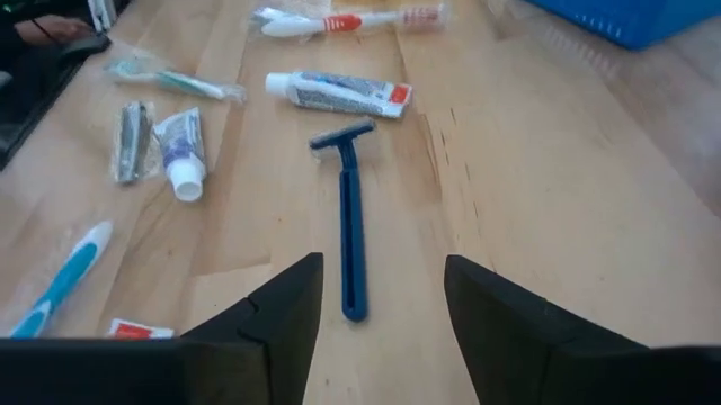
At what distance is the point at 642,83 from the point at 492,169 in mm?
110

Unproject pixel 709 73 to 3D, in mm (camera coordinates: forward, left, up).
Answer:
(207, -201, 75)

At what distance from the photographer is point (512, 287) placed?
0.266ft

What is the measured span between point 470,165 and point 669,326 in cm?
10.9

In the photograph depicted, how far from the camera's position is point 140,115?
0.919 ft

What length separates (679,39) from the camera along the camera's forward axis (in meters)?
0.230

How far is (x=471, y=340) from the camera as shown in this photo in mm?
87

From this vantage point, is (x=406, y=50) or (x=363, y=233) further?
(x=406, y=50)

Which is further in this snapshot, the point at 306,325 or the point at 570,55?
the point at 570,55

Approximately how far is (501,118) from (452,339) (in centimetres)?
13.6

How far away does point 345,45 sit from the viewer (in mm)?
308

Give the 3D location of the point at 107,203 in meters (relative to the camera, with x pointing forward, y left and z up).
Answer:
(0.244, 0.168, 0.001)

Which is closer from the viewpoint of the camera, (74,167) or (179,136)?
(179,136)

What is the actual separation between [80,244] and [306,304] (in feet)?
0.639

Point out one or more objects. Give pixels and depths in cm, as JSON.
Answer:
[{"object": "blue razor", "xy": [352, 236], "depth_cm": 18.1}]

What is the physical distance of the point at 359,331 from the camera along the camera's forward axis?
0.157 meters

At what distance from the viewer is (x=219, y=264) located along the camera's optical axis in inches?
7.62

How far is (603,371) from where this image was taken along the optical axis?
0.154 ft
